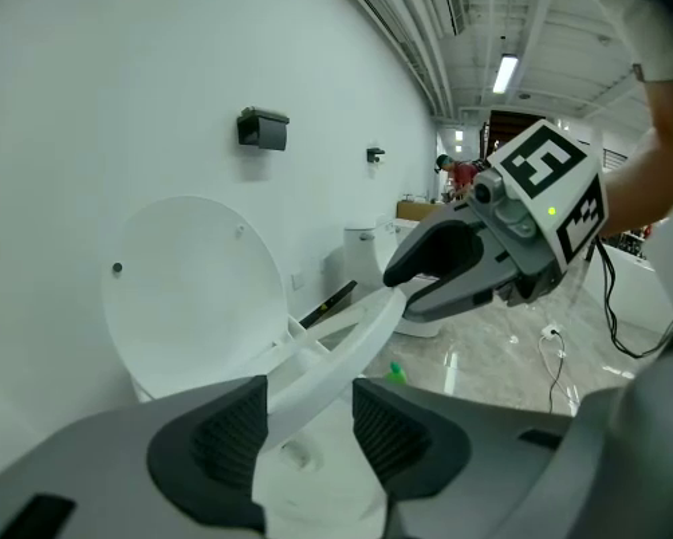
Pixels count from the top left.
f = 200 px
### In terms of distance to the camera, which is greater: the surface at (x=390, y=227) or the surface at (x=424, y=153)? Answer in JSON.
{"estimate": "surface at (x=424, y=153)"}

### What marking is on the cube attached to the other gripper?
It has black-and-white square fiducial marker patterns.

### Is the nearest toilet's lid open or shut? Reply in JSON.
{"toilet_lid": "open"}

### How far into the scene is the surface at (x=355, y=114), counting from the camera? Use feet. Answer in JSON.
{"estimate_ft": 4.1}

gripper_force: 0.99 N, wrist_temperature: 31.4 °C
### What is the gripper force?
0.99 N

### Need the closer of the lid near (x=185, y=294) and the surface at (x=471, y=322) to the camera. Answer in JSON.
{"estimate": "lid near (x=185, y=294)"}

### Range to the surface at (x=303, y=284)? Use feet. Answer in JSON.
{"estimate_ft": 3.7}

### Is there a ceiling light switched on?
Yes, there is.

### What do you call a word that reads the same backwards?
A palindrome

